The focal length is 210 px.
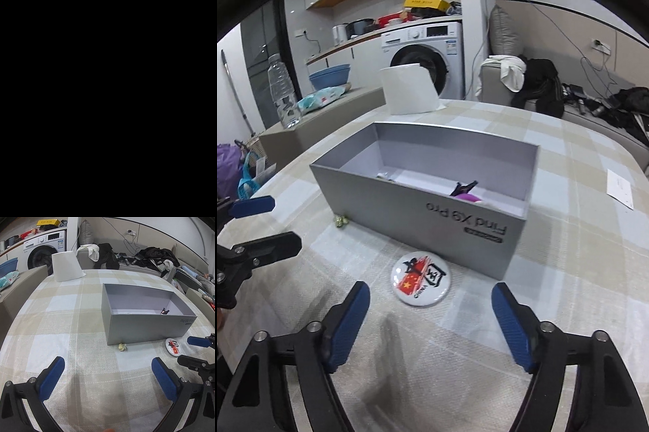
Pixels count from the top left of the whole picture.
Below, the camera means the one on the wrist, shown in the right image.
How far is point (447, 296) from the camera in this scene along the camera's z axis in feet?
0.438

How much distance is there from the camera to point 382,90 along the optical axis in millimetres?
557

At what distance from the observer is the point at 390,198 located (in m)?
0.134

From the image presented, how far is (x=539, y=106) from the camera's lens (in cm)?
85.3

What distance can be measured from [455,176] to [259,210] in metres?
0.224

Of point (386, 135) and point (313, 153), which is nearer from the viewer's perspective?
point (386, 135)

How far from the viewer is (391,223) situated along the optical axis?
0.154 m

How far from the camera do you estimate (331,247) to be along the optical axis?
6.75 inches

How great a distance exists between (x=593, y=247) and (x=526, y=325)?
0.454ft

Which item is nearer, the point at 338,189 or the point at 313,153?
the point at 338,189

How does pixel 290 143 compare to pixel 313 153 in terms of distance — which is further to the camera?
pixel 290 143

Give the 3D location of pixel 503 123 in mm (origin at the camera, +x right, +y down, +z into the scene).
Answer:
(136, -183, 356)

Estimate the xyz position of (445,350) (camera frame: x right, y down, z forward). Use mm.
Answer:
(8, 83, 107)

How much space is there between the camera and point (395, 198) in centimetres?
13.1

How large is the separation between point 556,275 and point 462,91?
4.615ft

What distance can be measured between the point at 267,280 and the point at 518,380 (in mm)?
227

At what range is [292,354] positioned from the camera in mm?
51
